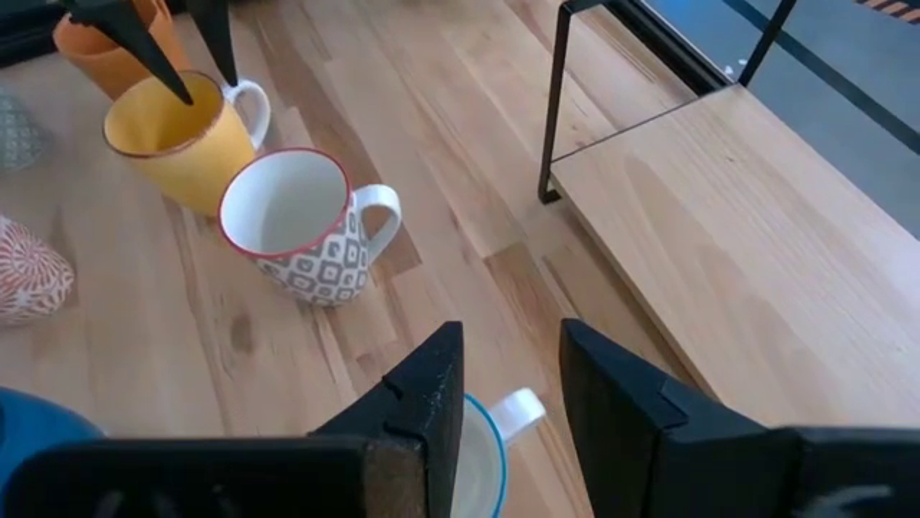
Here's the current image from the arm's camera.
Are my finger tips less than 30 cm off from the blue-rimmed mug at pixel (x=496, y=425)?
=> yes
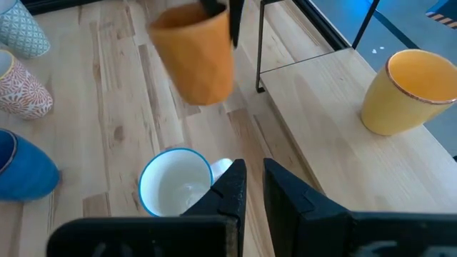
Are my finger tips less than 7 cm off from the handle at pixel (x=219, y=167)?
=> no
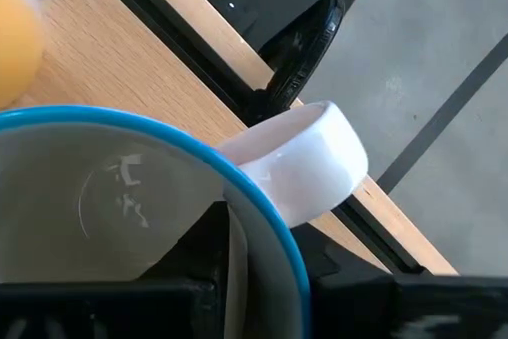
Are my finger tips less than 10 cm off from the white handle at pixel (x=297, y=153)?
=> yes
